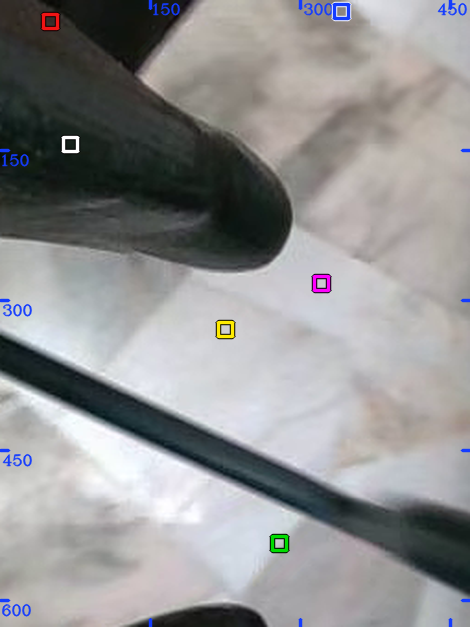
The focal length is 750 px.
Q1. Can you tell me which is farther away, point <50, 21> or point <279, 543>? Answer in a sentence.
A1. My answer is point <279, 543>.

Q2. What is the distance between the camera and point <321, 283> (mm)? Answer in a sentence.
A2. The camera is 927 millimetres from point <321, 283>.

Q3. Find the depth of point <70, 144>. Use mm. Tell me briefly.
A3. 62 millimetres from the camera.

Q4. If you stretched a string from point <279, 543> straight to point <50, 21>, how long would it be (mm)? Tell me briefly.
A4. 868 millimetres

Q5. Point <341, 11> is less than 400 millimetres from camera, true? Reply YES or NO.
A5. NO.

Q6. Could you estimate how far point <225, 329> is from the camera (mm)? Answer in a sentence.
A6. That's 879 millimetres.

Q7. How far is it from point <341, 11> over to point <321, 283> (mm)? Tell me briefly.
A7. Roughly 343 millimetres in a straight line.

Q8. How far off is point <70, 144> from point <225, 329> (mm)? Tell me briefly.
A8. ~818 millimetres

